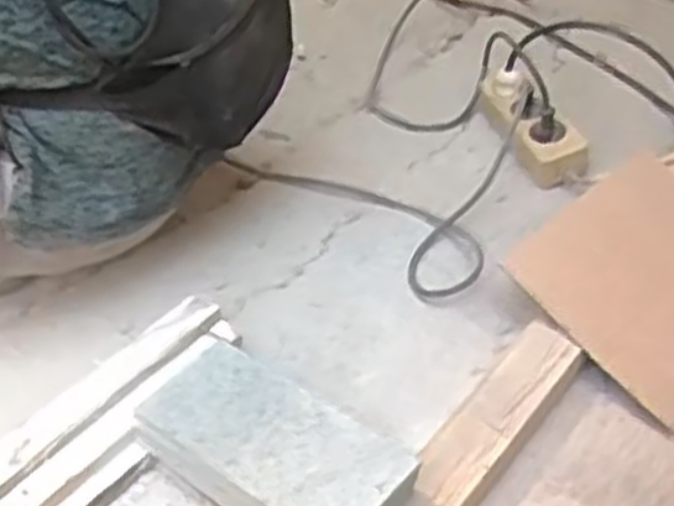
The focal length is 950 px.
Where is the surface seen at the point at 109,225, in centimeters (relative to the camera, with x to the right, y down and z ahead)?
(-19.4, -2.3, 79.9)

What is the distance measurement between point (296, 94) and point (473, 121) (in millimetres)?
261

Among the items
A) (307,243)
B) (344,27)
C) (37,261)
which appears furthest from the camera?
(344,27)

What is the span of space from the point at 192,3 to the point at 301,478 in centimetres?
38.2

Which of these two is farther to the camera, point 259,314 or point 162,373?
point 259,314

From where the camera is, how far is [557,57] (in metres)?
1.260

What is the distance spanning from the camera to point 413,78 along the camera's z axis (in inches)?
48.96

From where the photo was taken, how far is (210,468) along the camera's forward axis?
687mm

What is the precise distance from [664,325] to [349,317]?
0.941 feet

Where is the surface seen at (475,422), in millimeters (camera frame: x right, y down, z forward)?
(110, 135, 766)

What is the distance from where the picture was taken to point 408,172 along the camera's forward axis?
1.046m

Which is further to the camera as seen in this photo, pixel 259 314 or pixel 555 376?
pixel 259 314

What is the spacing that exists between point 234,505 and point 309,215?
378mm

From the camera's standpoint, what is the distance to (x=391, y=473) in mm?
673

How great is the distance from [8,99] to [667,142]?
0.786 metres

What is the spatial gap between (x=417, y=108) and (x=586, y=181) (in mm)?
227

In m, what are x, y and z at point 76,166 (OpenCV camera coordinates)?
(-0.211, -0.070, 0.758)

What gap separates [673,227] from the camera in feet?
3.082

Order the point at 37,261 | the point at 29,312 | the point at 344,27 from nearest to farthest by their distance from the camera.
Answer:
1. the point at 37,261
2. the point at 29,312
3. the point at 344,27

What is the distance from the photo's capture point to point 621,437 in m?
0.818

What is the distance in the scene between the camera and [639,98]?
1211 millimetres

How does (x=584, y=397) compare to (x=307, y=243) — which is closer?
(x=584, y=397)

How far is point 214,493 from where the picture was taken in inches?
27.57
